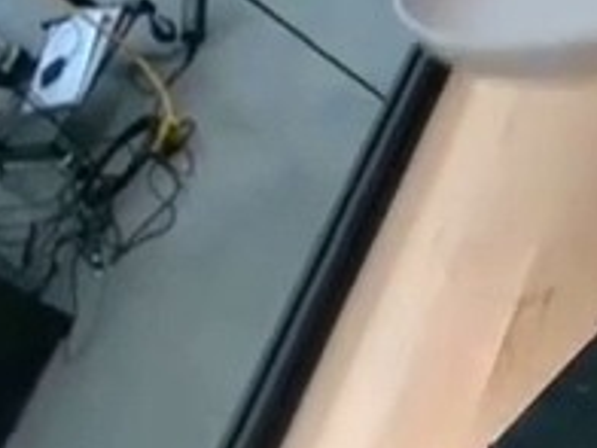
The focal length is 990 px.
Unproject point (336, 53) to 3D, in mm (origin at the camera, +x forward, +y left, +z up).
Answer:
(2583, -105, 436)

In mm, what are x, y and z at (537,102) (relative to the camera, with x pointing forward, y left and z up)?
(508, -124, 64)

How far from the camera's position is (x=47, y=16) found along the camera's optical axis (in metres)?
3.611

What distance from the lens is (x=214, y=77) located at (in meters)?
2.976

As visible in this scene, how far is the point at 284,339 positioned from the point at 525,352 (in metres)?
0.143

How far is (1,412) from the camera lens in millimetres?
2576

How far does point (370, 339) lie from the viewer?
1.639 ft

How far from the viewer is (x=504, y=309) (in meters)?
0.448

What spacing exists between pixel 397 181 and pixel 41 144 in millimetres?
2707

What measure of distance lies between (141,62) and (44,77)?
0.943 ft

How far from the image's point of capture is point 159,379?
2.304m

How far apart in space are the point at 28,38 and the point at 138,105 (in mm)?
601

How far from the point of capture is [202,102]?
2.933 metres

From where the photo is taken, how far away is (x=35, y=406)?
102.55 inches

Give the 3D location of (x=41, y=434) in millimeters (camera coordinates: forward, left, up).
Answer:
(2508, 561, -481)

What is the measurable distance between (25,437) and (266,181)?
0.810 metres

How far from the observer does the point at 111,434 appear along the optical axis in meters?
2.311

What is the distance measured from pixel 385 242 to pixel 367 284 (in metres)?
0.026
